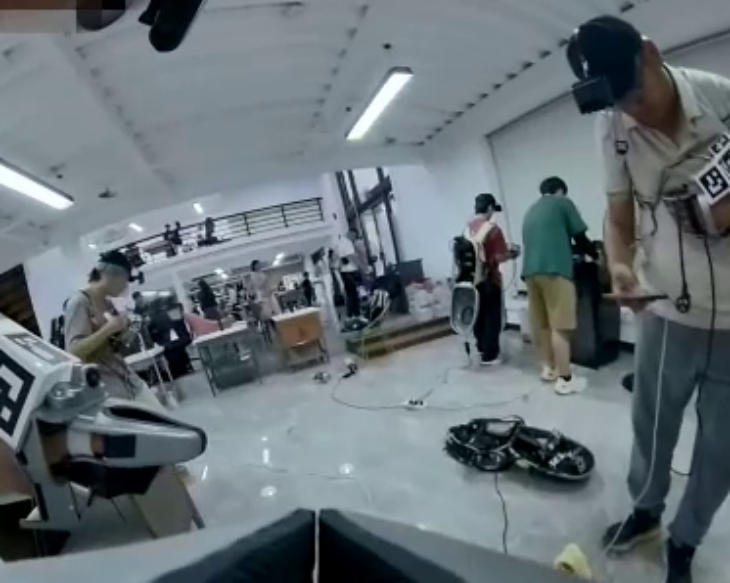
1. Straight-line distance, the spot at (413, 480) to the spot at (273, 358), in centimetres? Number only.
300.0
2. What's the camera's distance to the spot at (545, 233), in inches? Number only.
84.6
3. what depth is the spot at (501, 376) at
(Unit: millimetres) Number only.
2524
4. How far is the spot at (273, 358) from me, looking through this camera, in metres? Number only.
3.925
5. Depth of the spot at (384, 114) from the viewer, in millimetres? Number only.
3648
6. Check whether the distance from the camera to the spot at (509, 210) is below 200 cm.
no
